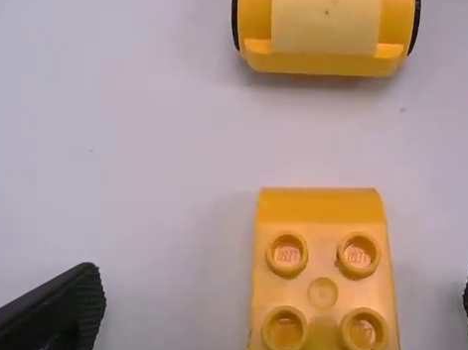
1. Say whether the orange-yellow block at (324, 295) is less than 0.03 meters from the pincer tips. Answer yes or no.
Yes
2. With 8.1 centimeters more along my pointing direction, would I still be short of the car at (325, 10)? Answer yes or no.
No
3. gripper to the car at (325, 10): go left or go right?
To reach the car at (325, 10), the hand has to go right.
